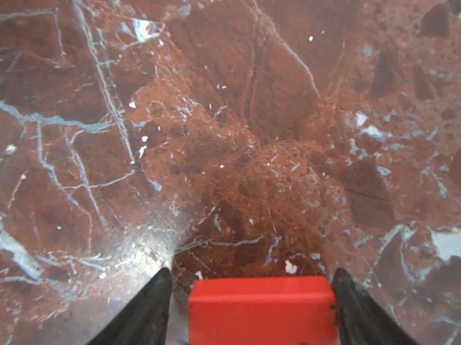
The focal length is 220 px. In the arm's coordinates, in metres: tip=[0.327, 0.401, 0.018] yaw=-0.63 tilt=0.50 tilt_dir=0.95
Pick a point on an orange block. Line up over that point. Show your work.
Orange block: at (275, 310)
Where the gripper would land: (246, 278)
Gap right in the image ≈ 0.010 m
Gap up in the image ≈ -0.007 m
Image right, in the arm's axes = (cos(yaw), sin(yaw)) = (cos(-0.63), sin(-0.63)) = (0.808, -0.589)
Image up, in the arm's axes = (-sin(yaw), cos(yaw)) = (0.589, 0.808)
Move = gap right * image right + gap up * image up = 0.010 * (0.808, -0.589) + (-0.007) * (0.589, 0.808) = (0.004, -0.012) m
Target = tip + move = (0.327, 0.401) + (0.004, -0.012) = (0.331, 0.389) m
Distance to move = sqrt(0.004^2 + (-0.012)^2) = 0.013 m
Lined up already (within 0.02 m)? 0.013 < 0.02, so yes
